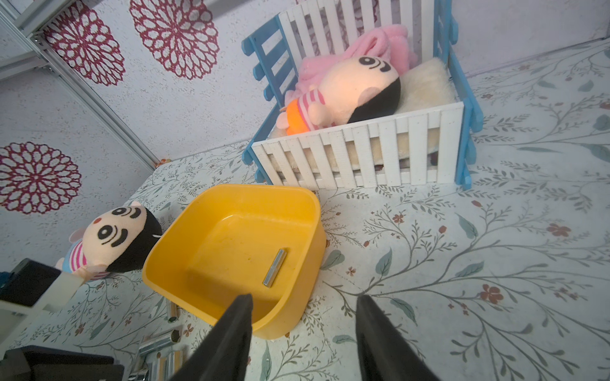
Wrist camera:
Turn the image upside down: which of the toy crib or the plush doll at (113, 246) would now appear lower?
the toy crib
Which side of the toy crib, left or right in the image, would need padding to protect it from a sideways knock against the plush doll?
left
Which should a helper touch first if told to work through the objects from left to right in this photo, the toy crib or the plush doll?
the plush doll
If a torch held at the camera lights two identical objects, which ends up lit more strongly, the plush doll or the toy crib?
the toy crib
Comparing closeness to the camera, which of these claims is a mistake: the plush doll is nearer or the toy crib is nearer?
the plush doll is nearer
